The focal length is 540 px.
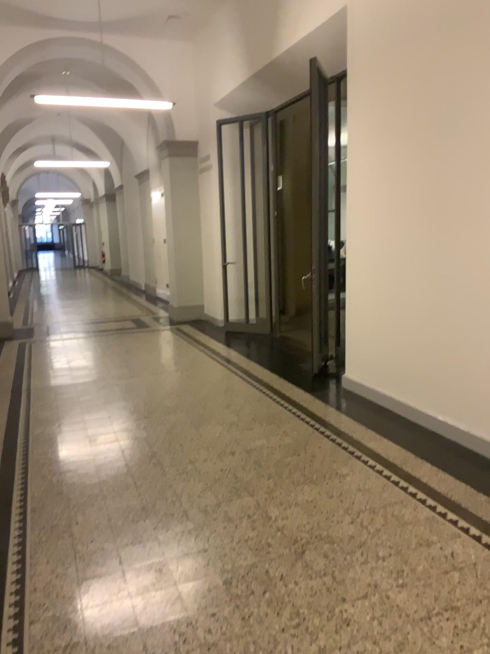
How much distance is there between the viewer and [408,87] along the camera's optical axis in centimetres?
400

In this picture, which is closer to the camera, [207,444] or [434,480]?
[434,480]

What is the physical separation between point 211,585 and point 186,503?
73 cm

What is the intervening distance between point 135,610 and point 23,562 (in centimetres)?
70

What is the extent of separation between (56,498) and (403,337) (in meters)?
2.79

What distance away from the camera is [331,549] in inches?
102

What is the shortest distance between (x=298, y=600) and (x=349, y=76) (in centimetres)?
416

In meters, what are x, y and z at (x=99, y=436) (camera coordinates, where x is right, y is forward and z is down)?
(-1.08, 4.05, 0.87)

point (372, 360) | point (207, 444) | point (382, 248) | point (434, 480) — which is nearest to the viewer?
point (434, 480)

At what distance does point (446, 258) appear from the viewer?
3775 mm

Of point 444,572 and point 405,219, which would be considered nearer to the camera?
point 444,572

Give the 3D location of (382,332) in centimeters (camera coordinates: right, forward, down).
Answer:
(118, 461, 10)

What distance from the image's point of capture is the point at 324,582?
7.70 ft

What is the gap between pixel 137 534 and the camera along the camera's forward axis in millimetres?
2758

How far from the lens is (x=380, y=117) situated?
14.3 feet

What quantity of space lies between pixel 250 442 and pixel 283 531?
1.18 m

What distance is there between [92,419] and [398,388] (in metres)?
2.52

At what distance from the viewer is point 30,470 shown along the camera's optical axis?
355 centimetres

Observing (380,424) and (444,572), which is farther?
(380,424)

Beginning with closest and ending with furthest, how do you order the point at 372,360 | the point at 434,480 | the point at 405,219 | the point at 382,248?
the point at 434,480, the point at 405,219, the point at 382,248, the point at 372,360

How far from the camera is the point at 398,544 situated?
2.62 metres

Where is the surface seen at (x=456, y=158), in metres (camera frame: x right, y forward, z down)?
(1.41, 3.60, -1.07)

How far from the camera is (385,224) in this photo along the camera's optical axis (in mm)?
4441
